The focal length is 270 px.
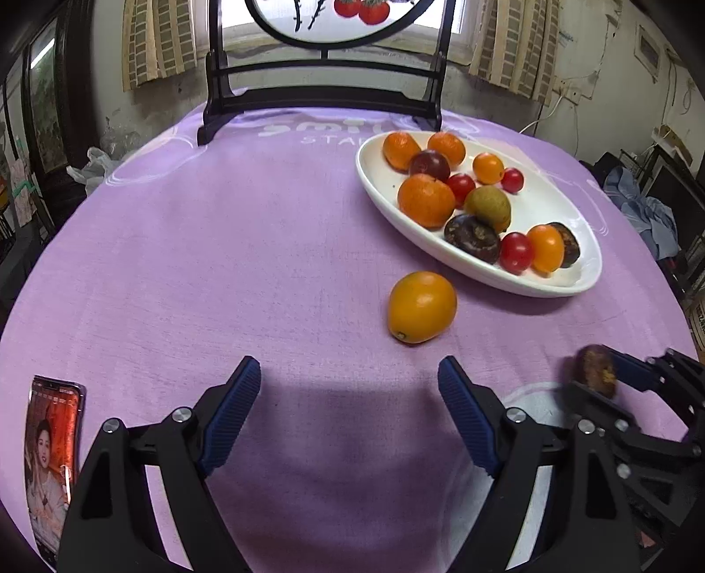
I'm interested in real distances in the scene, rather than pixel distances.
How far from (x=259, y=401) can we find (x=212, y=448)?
0.190 feet

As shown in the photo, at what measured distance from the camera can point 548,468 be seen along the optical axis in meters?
0.10

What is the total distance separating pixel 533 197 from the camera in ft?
0.86

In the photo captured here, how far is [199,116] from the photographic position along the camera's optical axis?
0.38m

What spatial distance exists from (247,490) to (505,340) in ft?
0.55

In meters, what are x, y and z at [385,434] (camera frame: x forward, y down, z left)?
(0.116, 0.069, -0.018)

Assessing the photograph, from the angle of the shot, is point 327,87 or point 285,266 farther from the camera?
point 327,87

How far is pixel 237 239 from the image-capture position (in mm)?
185

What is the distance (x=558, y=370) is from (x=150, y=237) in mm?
328

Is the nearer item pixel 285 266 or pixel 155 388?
pixel 155 388

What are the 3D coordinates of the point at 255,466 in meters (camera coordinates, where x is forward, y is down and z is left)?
(0.100, 0.081, 0.043)

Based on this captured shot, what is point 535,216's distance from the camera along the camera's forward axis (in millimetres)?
242

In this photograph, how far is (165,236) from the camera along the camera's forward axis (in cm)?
18.3

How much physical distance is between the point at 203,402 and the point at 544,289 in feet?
0.59

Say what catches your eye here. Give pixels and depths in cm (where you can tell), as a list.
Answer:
- loose orange fruit (421, 306): 12.9 cm
- round painted screen (326, 102): 34.4 cm
- purple cloth (220, 246): 18.0 cm
- phone (50, 459)

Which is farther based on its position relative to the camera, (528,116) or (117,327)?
(528,116)

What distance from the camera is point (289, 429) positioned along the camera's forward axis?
0.11m

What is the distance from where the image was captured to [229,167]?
0.823ft
